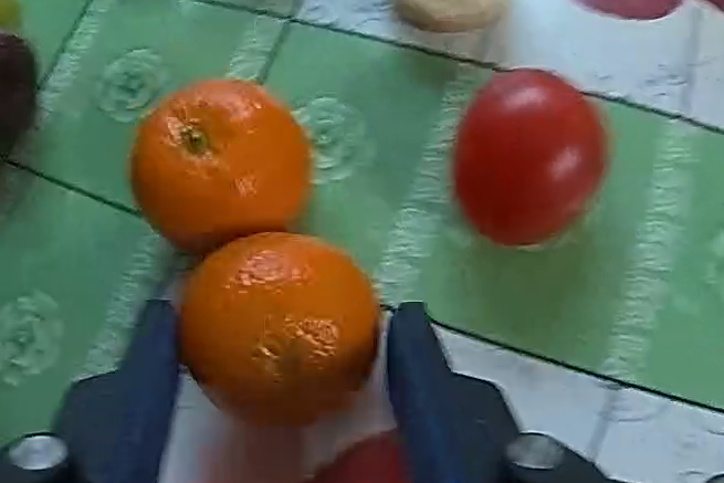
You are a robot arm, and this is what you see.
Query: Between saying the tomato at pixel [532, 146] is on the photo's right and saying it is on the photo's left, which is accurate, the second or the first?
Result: the first
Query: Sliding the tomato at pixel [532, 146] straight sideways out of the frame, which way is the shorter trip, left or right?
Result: right
